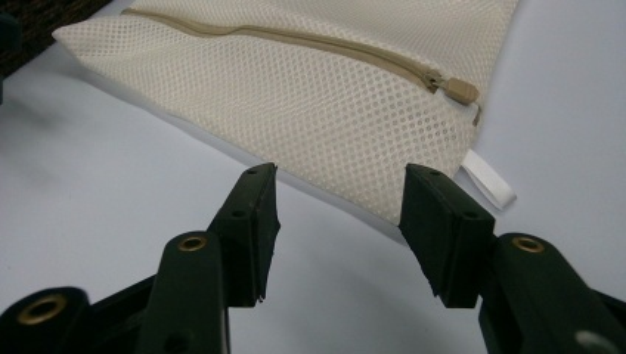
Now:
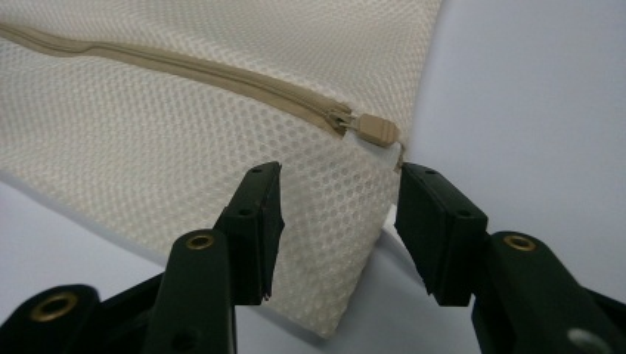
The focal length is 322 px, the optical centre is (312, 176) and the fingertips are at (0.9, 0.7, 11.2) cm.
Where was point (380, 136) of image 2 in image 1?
[464, 94]
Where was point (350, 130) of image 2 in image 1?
[440, 89]
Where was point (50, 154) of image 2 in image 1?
[208, 100]
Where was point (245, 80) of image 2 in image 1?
[362, 49]
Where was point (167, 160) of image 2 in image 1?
[299, 104]
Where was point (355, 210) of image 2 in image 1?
[441, 145]
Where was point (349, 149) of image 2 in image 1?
[438, 102]
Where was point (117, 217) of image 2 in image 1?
[258, 143]
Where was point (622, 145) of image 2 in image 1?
out of view
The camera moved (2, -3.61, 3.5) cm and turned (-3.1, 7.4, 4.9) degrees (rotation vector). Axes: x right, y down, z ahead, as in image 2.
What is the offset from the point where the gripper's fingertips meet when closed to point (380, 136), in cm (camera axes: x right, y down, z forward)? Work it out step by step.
In image 1: (464, 94)
Lens distortion: small
Corrected for the turn = (464, 94) rotated by (3.1, -7.4, -4.9) degrees = (410, 69)
Disparity in y = 69 - 136 = -67 px
Pixels from centre = 69 - 176 = -107 px
Depth = (focal length * move down - pixels from centre * move ahead) / disparity = (322 * (-3.61) - (-107) * 3.5) / (-67) = (-1162.42 - (-374.5)) / (-67) = -787.92 / (-67) = 11.8 cm
Right of the camera = (x - centre x) * depth / focal length = (380 - 312) * 11.8 / 322 = 2.5 cm
Down from the camera = (y - centre y) * depth / focal length = (136 - 176) * 11.8 / 322 = -1.5 cm
Offset = (right, down, depth) - fingertips = (2.5, -1.5, 11.8) - (0.9, 0.7, 11.2) = (1.6, -2.2, 0.6) cm
Between the fingers? no
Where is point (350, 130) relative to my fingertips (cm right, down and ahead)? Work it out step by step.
In image 1: (440, 89)
Lens distortion: small
Corrected for the turn = (440, 89) rotated by (3.1, -7.4, -4.9) degrees = (387, 65)
Disparity in y = 65 - 130 = -65 px
Pixels from centre = 65 - 176 = -111 px
Depth = (focal length * move down - pixels from centre * move ahead) / disparity = (322 * (-3.61) - (-111) * 3.5) / (-65) = (-1162.42 - (-388.5)) / (-65) = -773.92 / (-65) = 11.9 cm
Right of the camera = (x - centre x) * depth / focal length = (350 - 312) * 11.9 / 322 = 1.4 cm
Down from the camera = (y - centre y) * depth / focal length = (130 - 176) * 11.9 / 322 = -1.7 cm
Offset = (right, down, depth) - fingertips = (1.4, -1.7, 11.9) - (0.9, 0.7, 11.2) = (0.5, -2.4, 0.7) cm
Between the fingers? no
